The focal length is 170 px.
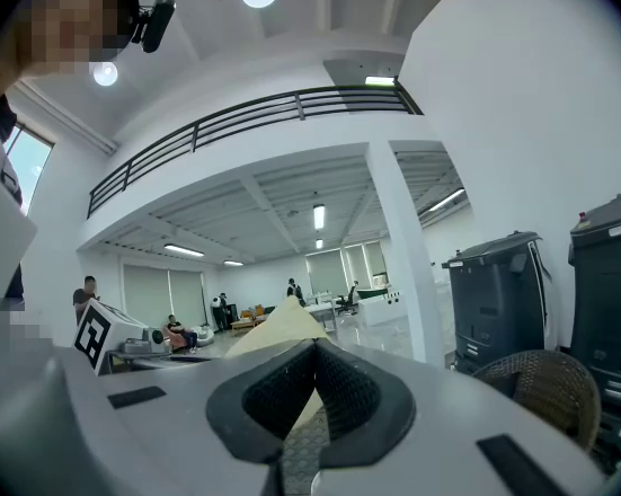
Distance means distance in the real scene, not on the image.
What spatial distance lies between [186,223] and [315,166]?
8.642 ft

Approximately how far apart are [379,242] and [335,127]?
495.9cm

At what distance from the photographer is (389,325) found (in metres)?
3.54

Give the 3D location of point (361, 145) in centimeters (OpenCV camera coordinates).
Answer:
(53.8, -110.3, 165.0)

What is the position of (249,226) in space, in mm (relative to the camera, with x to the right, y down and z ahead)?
(-1348, -492, 3665)

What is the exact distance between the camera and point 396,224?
1.47 metres

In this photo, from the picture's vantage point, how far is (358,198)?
3.47 m

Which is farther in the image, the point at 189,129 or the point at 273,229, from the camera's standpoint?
the point at 273,229

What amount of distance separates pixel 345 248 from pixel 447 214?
137.67 inches

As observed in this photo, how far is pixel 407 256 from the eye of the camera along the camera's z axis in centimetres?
135.1

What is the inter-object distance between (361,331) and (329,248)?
122.21 inches

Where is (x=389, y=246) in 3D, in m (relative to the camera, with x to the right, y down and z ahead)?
(2.924, -0.078, 5.971)

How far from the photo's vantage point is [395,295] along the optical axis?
3.95 meters

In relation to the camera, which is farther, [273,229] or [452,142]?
[273,229]

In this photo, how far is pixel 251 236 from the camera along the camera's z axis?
425.4 centimetres

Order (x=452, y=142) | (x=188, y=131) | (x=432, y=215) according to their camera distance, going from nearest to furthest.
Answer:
(x=452, y=142) < (x=188, y=131) < (x=432, y=215)

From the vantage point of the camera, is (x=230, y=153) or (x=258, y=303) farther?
(x=258, y=303)

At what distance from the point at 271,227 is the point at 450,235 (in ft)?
17.03

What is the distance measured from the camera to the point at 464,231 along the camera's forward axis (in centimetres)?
370.0

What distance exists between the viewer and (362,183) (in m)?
2.89

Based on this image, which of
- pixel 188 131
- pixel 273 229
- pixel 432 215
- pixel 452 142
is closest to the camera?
pixel 452 142

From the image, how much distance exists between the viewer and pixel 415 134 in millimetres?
1610

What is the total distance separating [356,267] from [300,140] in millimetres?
4830
